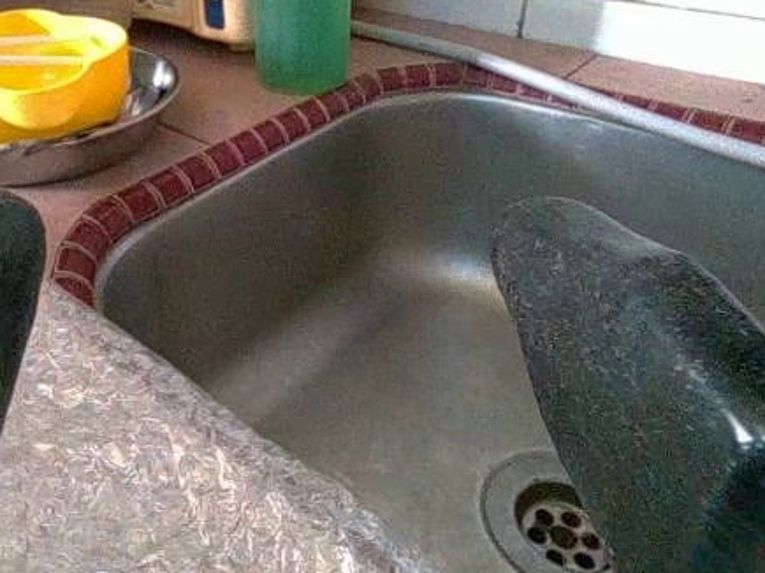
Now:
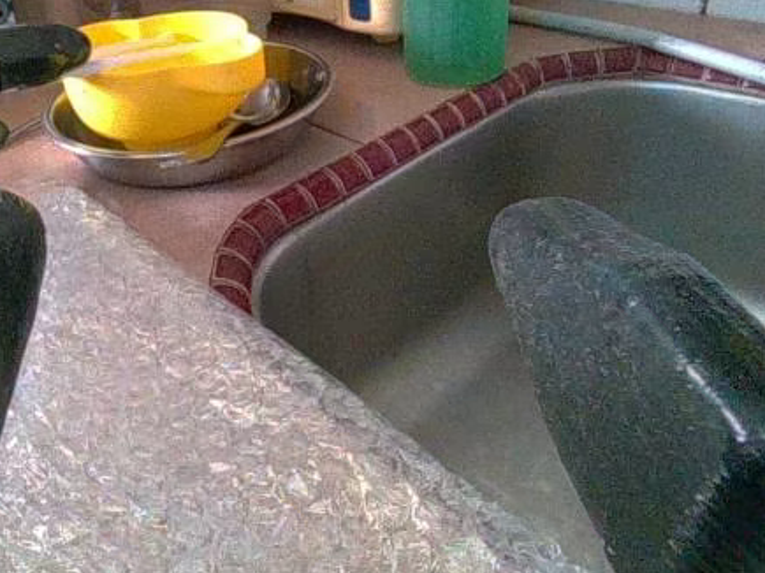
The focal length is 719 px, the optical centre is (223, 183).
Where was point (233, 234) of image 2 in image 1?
[78, 229]
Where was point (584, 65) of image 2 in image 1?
[418, 78]
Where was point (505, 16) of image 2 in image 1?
[347, 30]
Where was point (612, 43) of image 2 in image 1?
[442, 58]
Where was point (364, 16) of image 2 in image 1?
[219, 25]
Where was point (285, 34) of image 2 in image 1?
[142, 39]
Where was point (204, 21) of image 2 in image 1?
[59, 22]
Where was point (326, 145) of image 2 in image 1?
[175, 145]
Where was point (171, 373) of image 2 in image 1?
out of view
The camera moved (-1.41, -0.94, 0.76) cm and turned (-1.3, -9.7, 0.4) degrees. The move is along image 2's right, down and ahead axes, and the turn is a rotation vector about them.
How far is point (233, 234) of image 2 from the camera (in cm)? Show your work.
In image 1: (78, 229)
Lens distortion: small
Corrected for the turn = (78, 229) rotated by (1.3, 9.7, -0.4) degrees = (202, 212)
Parallax in x = 202 - 233 = -31 px
Pixels from centre = 202 - 223 = -21 px
Depth = (focal length × move right - pixels from centre × move ahead) / parallax = (719 × (-1.41) - (-21) × 0.76) / (-31) = (-1013.79 - (-15.96)) / (-31) = -997.83 / (-31) = 32.2 cm
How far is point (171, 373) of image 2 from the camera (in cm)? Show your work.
In image 1: out of view, so can't triangulate
Estimated depth ≈ 22.3 cm
